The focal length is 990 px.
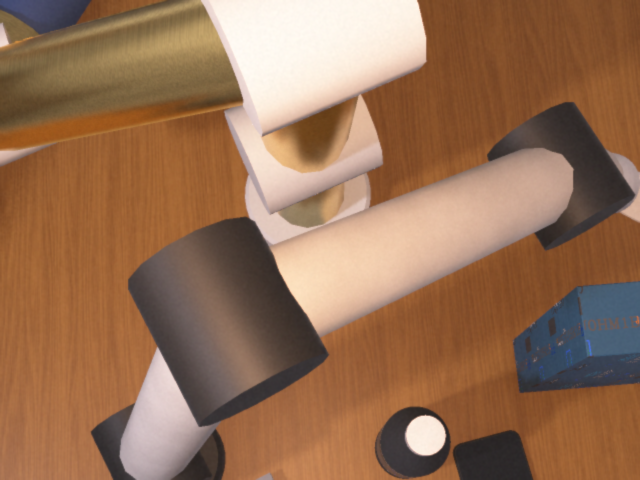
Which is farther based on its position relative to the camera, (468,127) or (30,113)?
(468,127)

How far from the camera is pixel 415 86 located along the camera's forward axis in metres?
1.082

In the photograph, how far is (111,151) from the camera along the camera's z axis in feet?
3.504

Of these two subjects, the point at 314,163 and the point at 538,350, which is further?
the point at 538,350

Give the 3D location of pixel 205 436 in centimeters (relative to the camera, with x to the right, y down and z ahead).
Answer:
(-7.8, 13.4, 67.3)

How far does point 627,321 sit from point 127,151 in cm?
57.1

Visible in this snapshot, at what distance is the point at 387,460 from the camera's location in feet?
2.784

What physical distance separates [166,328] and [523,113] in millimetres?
677

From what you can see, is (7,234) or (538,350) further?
(7,234)

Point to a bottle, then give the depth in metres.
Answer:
(413, 443), 0.761 metres

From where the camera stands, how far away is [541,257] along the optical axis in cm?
103.3

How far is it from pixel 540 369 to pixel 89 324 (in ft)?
1.501

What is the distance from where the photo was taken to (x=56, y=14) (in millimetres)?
761

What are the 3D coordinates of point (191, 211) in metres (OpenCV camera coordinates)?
(-0.137, -0.030, 1.050)

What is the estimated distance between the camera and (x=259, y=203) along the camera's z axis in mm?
1015

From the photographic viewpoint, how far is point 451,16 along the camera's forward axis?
3.617ft

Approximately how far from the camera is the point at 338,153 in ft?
2.651

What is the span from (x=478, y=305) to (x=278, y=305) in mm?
561
